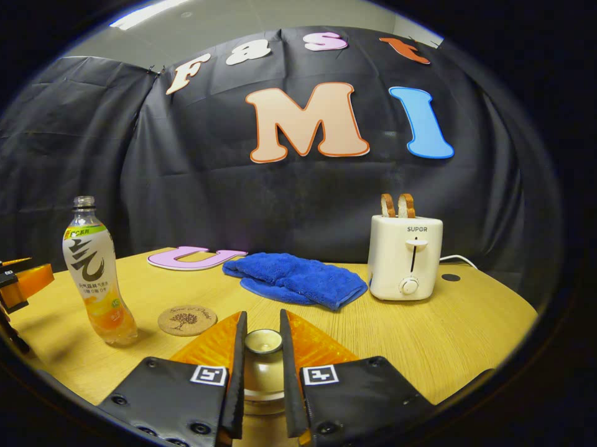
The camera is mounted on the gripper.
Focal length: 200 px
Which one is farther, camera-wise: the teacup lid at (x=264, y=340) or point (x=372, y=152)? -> Point (x=372, y=152)
